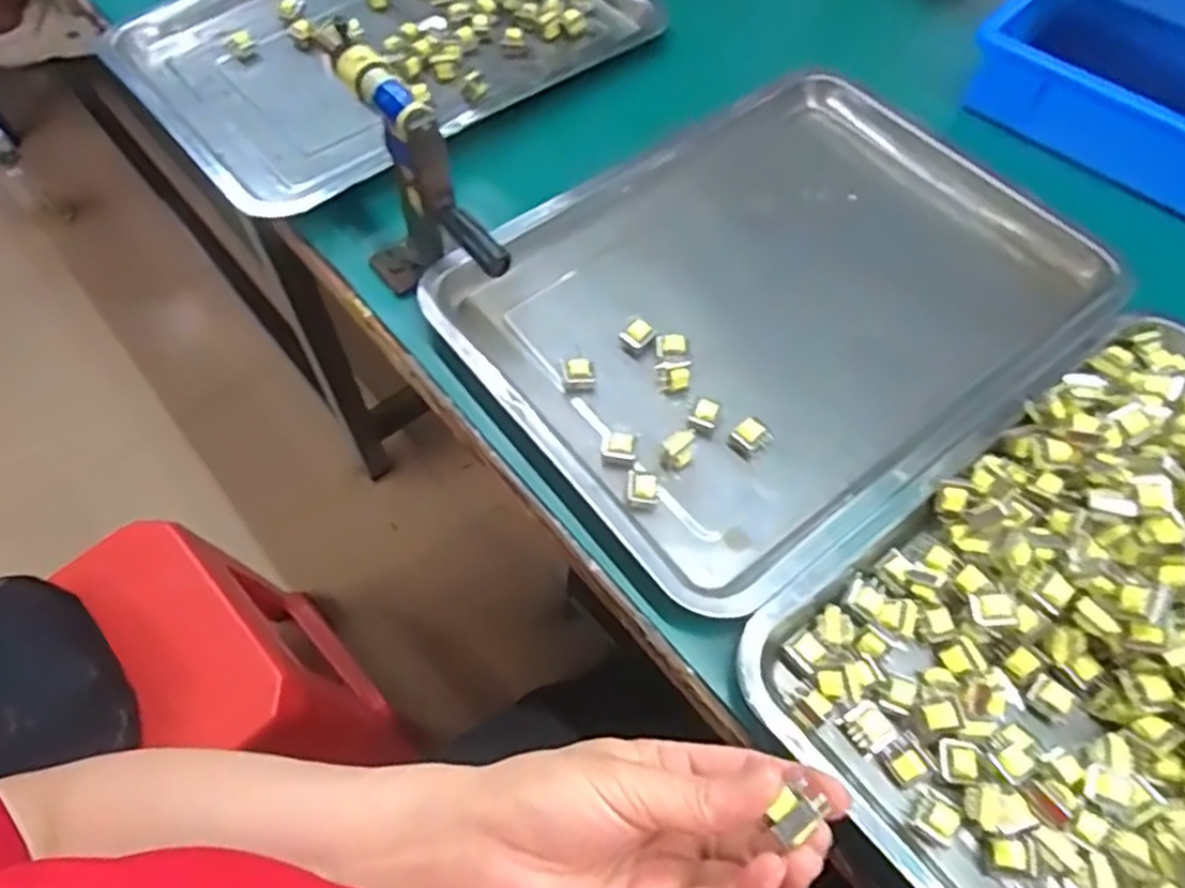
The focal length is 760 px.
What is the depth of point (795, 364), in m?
0.49
